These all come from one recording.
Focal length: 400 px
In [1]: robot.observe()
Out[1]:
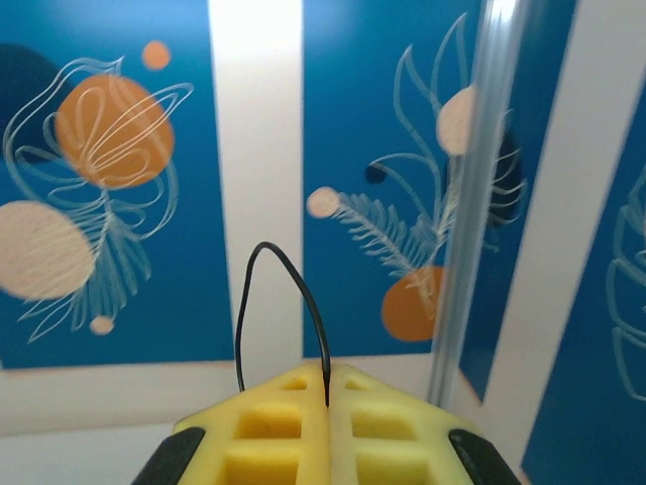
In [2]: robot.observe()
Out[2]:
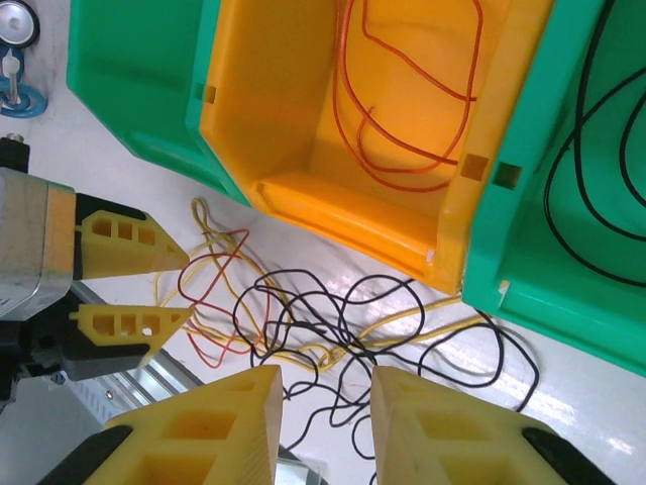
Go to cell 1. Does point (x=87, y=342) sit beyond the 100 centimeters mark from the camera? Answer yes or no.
No.
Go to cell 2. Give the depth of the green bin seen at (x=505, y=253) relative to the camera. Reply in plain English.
From the lens, the green bin seen at (x=505, y=253) is about 13.0 centimeters away.
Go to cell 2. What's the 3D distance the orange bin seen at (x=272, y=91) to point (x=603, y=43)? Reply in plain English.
The distance from the orange bin seen at (x=272, y=91) to point (x=603, y=43) is 14.0 centimeters.
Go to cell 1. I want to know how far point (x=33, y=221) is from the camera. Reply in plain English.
From where the picture was taken, point (x=33, y=221) is about 60.7 centimeters away.
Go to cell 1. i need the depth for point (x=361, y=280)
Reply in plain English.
Point (x=361, y=280) lies at roughly 69.8 centimeters from the camera.
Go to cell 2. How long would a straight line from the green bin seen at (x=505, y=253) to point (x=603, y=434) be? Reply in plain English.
The actual distance between the green bin seen at (x=505, y=253) and point (x=603, y=434) is close to 11.7 centimeters.
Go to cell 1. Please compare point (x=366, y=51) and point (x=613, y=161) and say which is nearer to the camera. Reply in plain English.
For point (x=366, y=51) versus point (x=613, y=161), closer to the camera is point (x=613, y=161).
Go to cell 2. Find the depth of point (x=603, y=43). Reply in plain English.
In camera coordinates, point (x=603, y=43) has a depth of 15.6 centimeters.
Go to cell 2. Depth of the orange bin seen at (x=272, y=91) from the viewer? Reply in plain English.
Judging by eye, the orange bin seen at (x=272, y=91) is 19.0 centimeters from the camera.
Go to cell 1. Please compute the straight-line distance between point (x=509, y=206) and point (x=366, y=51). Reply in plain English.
As the crow flies, point (x=509, y=206) to point (x=366, y=51) is 30.0 centimeters.
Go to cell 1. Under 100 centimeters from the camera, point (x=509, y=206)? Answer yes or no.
Yes.
